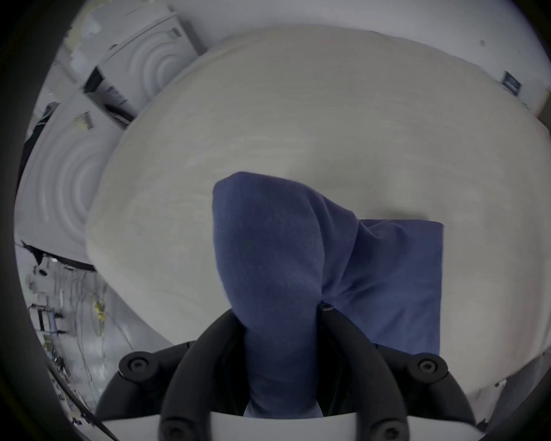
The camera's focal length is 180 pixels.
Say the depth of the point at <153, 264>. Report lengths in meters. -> Approx. 0.231 m
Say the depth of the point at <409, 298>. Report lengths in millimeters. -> Approx. 130 mm
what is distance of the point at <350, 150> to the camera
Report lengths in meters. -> Approx. 0.200 m
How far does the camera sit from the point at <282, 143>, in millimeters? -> Approx. 229 mm
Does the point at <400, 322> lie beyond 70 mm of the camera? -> Yes
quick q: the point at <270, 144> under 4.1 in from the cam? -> No
